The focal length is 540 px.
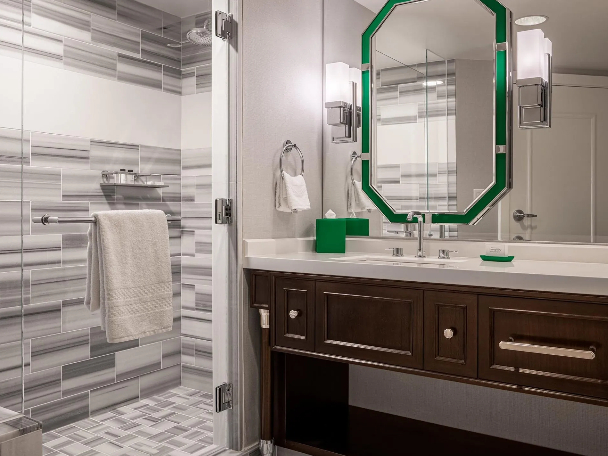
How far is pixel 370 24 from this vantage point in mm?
2633

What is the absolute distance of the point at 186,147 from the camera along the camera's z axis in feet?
7.00

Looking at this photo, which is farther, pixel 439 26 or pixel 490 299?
pixel 439 26

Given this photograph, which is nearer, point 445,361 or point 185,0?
point 445,361

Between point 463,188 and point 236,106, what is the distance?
3.43 ft

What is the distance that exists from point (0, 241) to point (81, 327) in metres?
0.52

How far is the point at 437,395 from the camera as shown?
239 cm

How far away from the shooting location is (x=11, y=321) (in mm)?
1522

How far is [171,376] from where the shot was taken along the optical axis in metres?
2.20

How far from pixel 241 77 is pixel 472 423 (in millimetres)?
1772

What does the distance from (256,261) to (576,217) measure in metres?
1.26

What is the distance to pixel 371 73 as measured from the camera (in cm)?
263

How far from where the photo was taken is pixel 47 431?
2.02 m

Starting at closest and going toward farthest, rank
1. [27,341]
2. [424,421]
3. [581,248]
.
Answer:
[27,341], [581,248], [424,421]

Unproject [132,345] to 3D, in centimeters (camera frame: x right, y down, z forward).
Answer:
(-66, 45, 205)

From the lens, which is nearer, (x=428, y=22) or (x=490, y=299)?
(x=490, y=299)

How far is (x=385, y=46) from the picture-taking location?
102 inches

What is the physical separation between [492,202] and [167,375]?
1.54 metres

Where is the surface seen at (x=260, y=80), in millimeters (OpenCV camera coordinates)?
(-185, -634, 2320)

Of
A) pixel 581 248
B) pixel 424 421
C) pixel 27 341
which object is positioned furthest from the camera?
pixel 424 421

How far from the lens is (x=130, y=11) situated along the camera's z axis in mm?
1966

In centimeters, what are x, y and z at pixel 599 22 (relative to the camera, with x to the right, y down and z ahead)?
(113, -78, 205)

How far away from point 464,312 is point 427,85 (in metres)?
1.19
